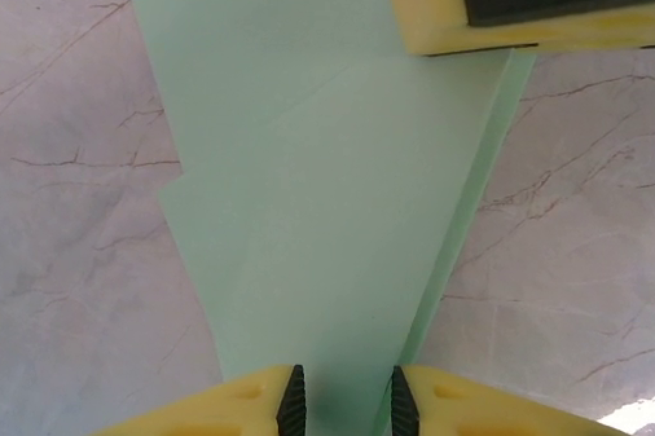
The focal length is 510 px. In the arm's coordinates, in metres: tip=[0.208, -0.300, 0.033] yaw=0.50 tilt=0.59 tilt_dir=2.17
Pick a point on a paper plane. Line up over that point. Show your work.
Paper plane: pixel (324, 171)
Where the gripper would land: (353, 371)
Offset right in the image: about -0.006 m
Offset up in the image: about 0.044 m
Image right, in the arm's axes = (cos(yaw), sin(yaw)) = (cos(0.50), sin(0.50)) = (0.878, 0.479)
Image up, in the arm's axes = (-sin(yaw), cos(yaw)) = (-0.479, 0.878)
Move = offset right * image right + offset up * image up = -0.006 * (0.878, 0.479) + 0.044 * (-0.479, 0.878) = (-0.026, 0.036) m
Goal = tip + move = (0.208, -0.300) + (-0.026, 0.036) = (0.182, -0.264) m
Distance to move = sqrt((-0.026)^2 + 0.036^2) = 0.044 m
Lined up before moving (within 0.02 m)? 0.044 >= 0.02, so no
